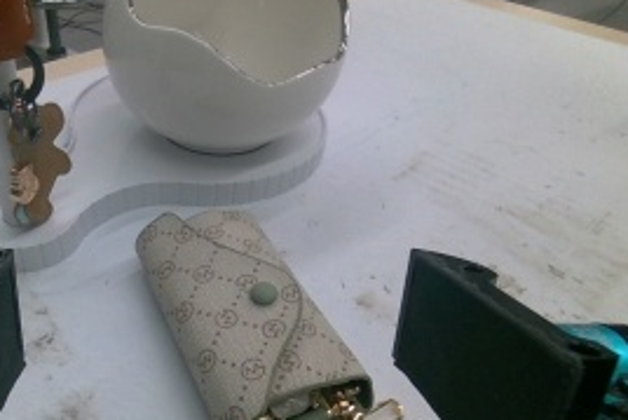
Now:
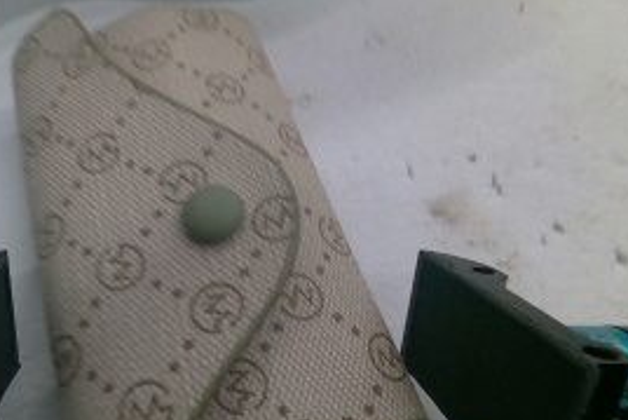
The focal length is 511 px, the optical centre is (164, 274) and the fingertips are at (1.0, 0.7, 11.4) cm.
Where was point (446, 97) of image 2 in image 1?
[354, 249]
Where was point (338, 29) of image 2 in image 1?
[293, 217]
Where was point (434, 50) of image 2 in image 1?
[344, 227]
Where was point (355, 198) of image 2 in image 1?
[317, 297]
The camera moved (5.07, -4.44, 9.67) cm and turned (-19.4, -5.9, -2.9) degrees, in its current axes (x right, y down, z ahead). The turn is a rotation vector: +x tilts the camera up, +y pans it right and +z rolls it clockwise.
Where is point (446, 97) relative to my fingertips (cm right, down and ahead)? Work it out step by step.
Same point in image 1: (354, 249)
Lens distortion: small
With the camera's turn undone = (354, 249) rotated by (19.4, 5.9, 2.9) degrees = (441, 72)
Parallax in y = 72 − 97 = -25 px
Pixels from centre = 72 − 274 = -202 px
Depth = (focal length × move down − pixels from centre × move ahead) / parallax = (511 × (-4.44) − (-202) × 9.67) / (-25) = (-2268.84 − (-1953.34)) / (-25) = -315.5 / (-25) = 12.6 cm
Right of the camera = (x − centre x) × depth / focal length = (446 − 164) × 12.6 / 511 = 7.0 cm
Down from the camera = (y − centre y) × depth / focal length = (97 − 274) × 12.6 / 511 = -4.4 cm
Offset = (right, down, depth) − fingertips = (7.0, -4.4, 12.6) − (1.0, 0.7, 11.4) = (6.0, -5.1, 1.2) cm
Would closing now pinch that exact spot? no
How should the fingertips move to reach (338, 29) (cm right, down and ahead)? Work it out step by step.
Same point in image 1: (293, 217)
Lens distortion: small
With the camera's turn undone = (293, 217) rotated by (19.4, 5.9, 2.9) degrees = (376, 31)
Parallax in x = 376 − 338 = 38 px
Pixels from centre = 376 − 164 = 212 px
Depth = (focal length × move right − pixels from centre × move ahead) / parallax = (511 × 5.07 − 212 × 9.67) / 38 = (2590.77 − 2050.04) / 38 = 540.73 / 38 = 14.2 cm
Right of the camera = (x − centre x) × depth / focal length = (338 − 164) × 14.2 / 511 = 4.8 cm
Down from the camera = (y − centre y) × depth / focal length = (29 − 274) × 14.2 / 511 = -6.8 cm
Offset = (right, down, depth) − fingertips = (4.8, -6.8, 14.2) − (1.0, 0.7, 11.4) = (3.8, -7.5, 2.8) cm
Would closing now pinch that exact spot? no
